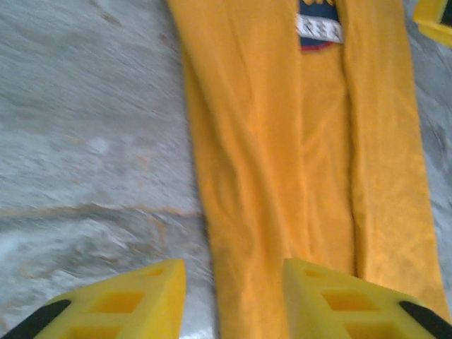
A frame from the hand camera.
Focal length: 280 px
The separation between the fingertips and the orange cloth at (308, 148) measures 153 mm.
